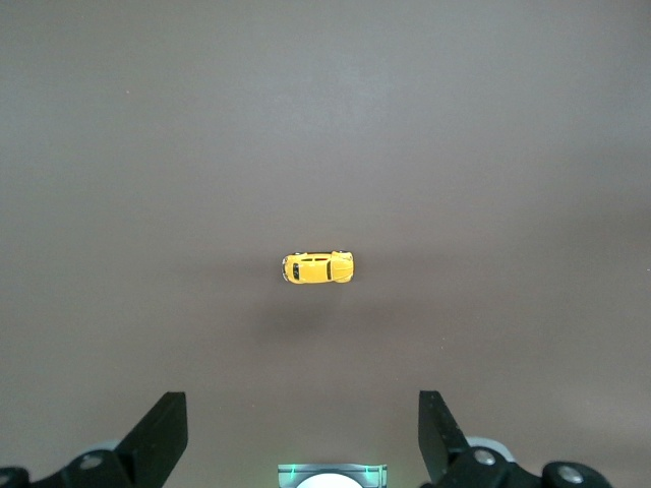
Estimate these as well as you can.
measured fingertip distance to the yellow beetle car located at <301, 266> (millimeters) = 430
